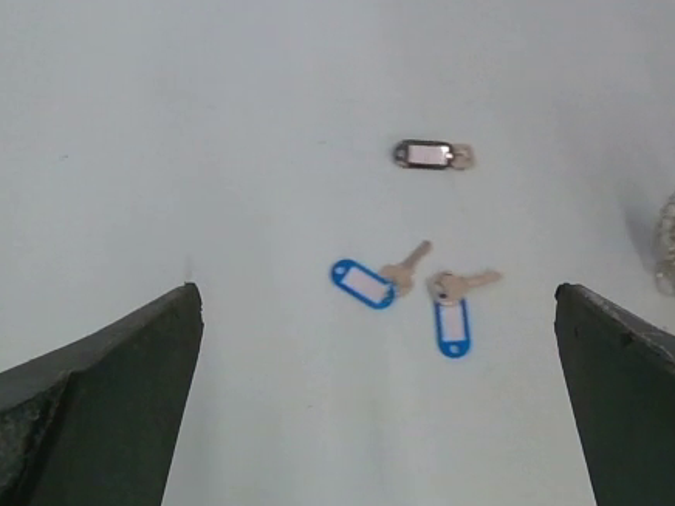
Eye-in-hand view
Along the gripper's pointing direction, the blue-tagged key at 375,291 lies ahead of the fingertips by 15.0 centimetres.
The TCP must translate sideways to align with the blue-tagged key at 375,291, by 0.3 centimetres left.
